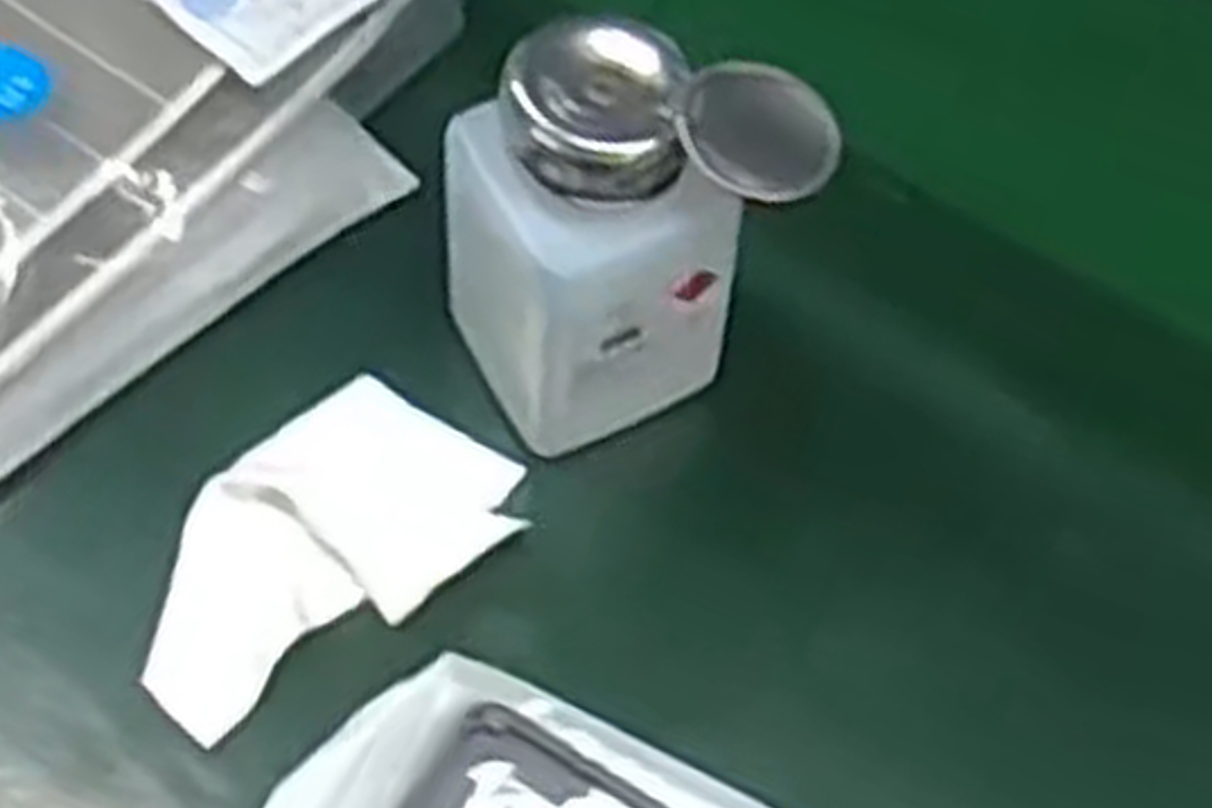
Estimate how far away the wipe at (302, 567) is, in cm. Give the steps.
Edges: (148, 695), (491, 447)
Physical size: about 9.7 cm
Size in the image = sqrt((491 - 148)^2 + (695 - 447)^2) = 423 px
Focal length: about 1790 px
Depth = focal length * physical size / size in the image = 1790 * 9.7 / 423 = 41.0 cm
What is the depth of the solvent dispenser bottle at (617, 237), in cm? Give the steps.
Edges: (569, 14), (569, 454)
Physical size: about 9.9 cm
Size in the image = 454 - 14 = 440 px
Depth = focal length * physical size / size in the image = 1790 * 9.9 / 440 = 40.3 cm
